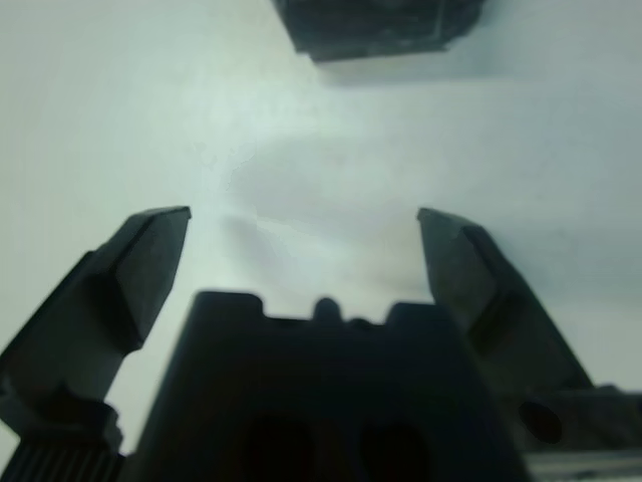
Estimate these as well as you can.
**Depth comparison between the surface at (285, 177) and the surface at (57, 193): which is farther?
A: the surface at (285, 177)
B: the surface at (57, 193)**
B

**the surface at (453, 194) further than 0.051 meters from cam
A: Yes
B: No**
A

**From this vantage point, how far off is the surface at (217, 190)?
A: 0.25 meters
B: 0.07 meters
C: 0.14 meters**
C

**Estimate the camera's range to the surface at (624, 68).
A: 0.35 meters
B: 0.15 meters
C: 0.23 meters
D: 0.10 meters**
D

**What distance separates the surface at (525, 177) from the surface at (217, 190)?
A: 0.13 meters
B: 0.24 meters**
A

